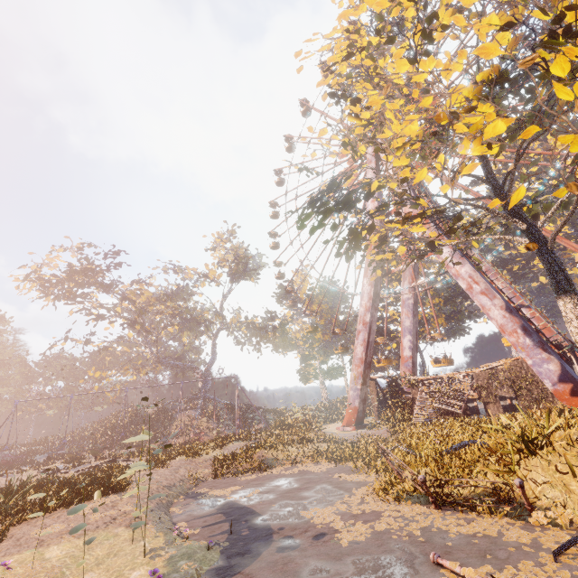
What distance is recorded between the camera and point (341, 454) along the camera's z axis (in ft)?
47.1

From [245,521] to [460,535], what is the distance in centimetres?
540

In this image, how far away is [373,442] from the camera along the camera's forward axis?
1611cm

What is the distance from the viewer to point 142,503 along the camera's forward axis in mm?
9414

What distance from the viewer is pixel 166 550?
654cm

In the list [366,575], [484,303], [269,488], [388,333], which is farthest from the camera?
[388,333]

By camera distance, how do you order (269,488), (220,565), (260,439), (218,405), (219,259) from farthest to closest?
(219,259) → (218,405) → (260,439) → (269,488) → (220,565)

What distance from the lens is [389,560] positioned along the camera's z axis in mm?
5402

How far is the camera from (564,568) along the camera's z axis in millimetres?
4621

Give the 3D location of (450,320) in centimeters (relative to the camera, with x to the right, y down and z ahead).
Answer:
(2031, 393, 3641)

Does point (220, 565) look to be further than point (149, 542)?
No

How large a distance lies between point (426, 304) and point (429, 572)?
3305 centimetres

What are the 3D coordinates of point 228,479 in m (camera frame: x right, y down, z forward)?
(-2.79, 8.83, 13.42)

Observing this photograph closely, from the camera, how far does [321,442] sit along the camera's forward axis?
1830 centimetres

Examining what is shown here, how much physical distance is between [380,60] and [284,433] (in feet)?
76.8

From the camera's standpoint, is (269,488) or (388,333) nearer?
(269,488)

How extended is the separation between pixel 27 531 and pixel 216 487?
625 centimetres

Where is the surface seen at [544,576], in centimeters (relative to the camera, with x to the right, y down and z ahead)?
(395, 445, 447)

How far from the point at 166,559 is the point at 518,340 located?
61.7 feet

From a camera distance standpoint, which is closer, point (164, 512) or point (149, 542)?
point (149, 542)

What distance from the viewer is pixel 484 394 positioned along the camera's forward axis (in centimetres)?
1934

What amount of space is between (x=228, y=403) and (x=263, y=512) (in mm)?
35915

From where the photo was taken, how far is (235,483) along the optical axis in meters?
12.5
